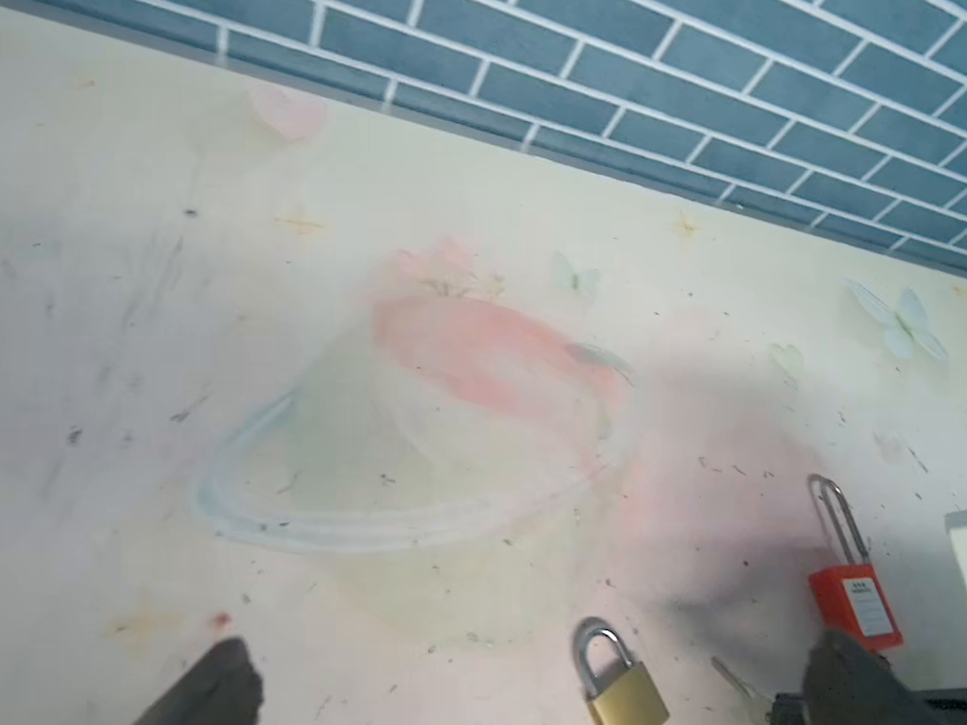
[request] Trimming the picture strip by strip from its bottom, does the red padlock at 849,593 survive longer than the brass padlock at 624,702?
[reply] yes
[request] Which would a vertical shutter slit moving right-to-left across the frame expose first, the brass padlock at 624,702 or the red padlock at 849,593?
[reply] the red padlock
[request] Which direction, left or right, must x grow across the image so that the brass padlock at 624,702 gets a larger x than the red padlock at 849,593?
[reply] left
